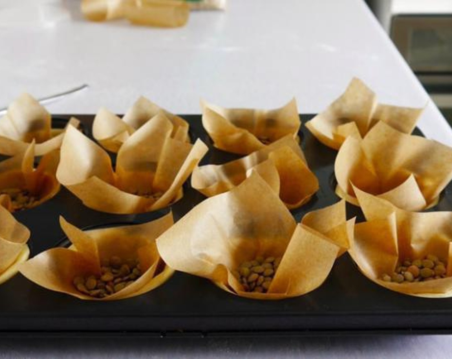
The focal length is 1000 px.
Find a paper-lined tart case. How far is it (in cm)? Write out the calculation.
Location: (255, 237)
Endpoints: (159, 237), (347, 243)
Size in the image = √((347 - 159)² + (243 - 237)²) = 188 px
True size ≈ 10.3 cm
Distance from the camera = focal length × true size / size in the image = 1000 × 10.3 / 188 = 54.8 cm
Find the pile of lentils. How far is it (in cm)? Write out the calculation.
Location: (109, 278)
Endpoints: (77, 290), (139, 266)
Size in the image = √((139 - 77)² + (290 - 266)²) = 66 px
True size ≈ 3.6 cm
Distance from the camera = focal length × true size / size in the image = 1000 × 3.6 / 66 = 54.5 cm
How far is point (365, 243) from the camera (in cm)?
55.9
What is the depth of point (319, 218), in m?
0.555
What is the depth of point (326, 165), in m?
0.666
